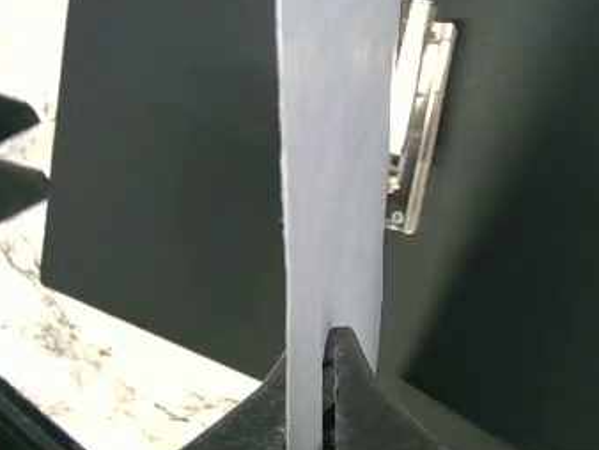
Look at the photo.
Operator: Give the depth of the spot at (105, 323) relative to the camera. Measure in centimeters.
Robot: 47.7 cm
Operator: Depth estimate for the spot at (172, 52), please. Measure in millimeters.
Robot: 430 mm
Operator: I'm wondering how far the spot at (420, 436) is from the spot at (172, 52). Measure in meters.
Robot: 0.382 m
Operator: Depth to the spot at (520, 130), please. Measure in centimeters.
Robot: 30.2 cm
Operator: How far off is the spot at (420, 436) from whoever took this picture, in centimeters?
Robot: 8.2 cm
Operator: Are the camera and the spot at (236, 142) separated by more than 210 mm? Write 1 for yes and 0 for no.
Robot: 1
